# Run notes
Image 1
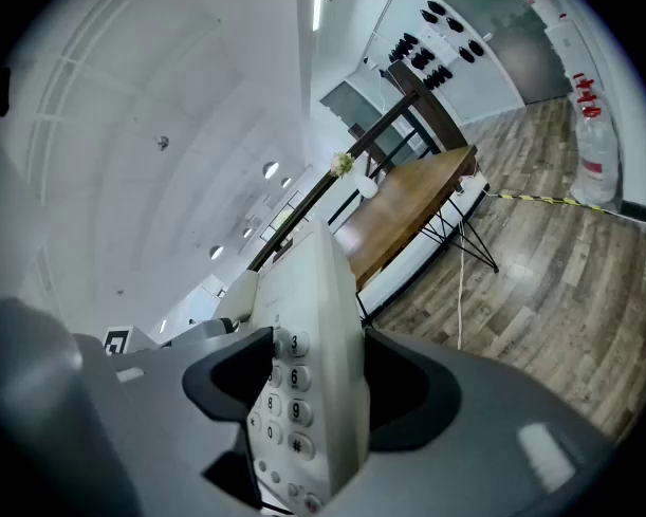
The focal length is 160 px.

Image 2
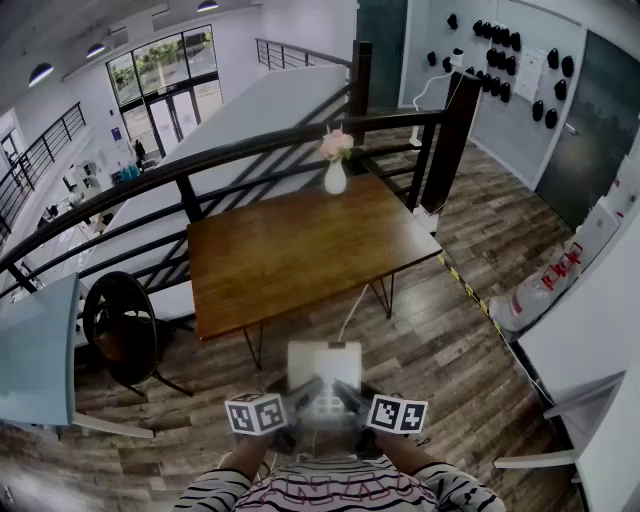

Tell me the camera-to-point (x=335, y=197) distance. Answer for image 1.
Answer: 2.69 m
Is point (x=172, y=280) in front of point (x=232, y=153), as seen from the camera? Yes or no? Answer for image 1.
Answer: no
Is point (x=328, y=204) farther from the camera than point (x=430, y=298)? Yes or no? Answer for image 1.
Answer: yes
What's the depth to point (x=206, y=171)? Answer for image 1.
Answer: 3.54 m
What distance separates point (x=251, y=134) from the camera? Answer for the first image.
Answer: 3.69 m
